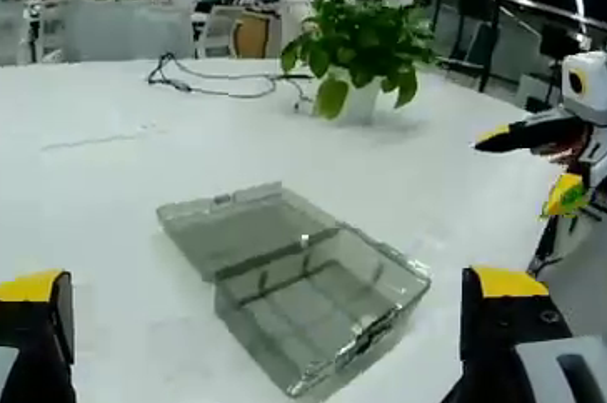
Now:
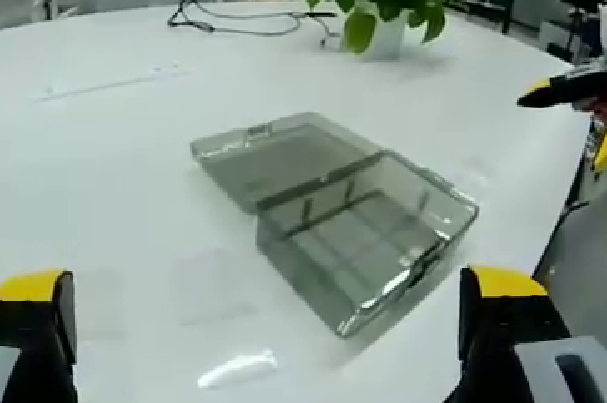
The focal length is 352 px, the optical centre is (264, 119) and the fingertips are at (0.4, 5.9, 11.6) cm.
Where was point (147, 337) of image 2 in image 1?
[110, 387]
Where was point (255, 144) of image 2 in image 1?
[220, 213]
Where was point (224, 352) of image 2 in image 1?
out of view
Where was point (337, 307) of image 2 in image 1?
[286, 373]
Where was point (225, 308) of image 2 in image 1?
[183, 370]
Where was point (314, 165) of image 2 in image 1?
[273, 237]
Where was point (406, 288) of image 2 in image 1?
[353, 356]
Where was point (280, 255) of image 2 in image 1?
[237, 322]
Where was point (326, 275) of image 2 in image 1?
[274, 345]
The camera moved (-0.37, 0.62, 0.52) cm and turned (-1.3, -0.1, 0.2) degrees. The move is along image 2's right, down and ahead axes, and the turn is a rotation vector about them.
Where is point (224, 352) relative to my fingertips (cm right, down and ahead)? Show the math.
Match in image 1: out of view, so can't triangulate
Depth ≈ 18.8 cm
Right of the camera ≈ -2.5 cm
Down from the camera ≈ 14.8 cm
Offset = (right, down, depth) - fingertips = (-2.5, 14.8, 18.8) - (0.4, 5.9, 11.6) = (-2.9, 8.9, 7.2) cm
Between the fingers? no
